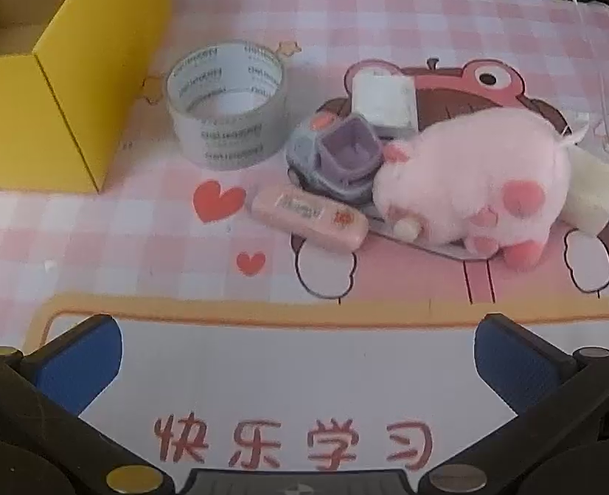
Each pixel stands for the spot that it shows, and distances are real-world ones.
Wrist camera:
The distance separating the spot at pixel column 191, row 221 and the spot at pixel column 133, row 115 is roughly 4.4 inches.
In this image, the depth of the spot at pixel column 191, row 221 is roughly 13.0 inches.
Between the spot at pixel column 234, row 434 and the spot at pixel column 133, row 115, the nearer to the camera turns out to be the spot at pixel column 234, row 434.
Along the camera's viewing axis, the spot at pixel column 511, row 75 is 15.6 inches out.
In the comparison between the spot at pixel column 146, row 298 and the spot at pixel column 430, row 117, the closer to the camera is the spot at pixel column 146, row 298.
